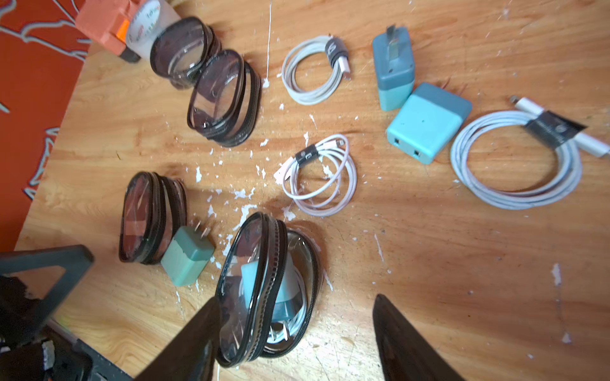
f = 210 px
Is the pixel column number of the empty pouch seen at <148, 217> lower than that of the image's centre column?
Yes.

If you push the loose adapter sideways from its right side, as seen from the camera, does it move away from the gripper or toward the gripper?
Away from the gripper.

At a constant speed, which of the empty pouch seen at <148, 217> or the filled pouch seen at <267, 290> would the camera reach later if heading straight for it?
The empty pouch.

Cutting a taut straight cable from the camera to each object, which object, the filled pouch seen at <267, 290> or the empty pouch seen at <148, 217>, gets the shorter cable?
The filled pouch.

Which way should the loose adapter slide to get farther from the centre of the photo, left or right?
Left.

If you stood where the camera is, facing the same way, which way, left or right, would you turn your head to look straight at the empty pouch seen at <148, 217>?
Left.

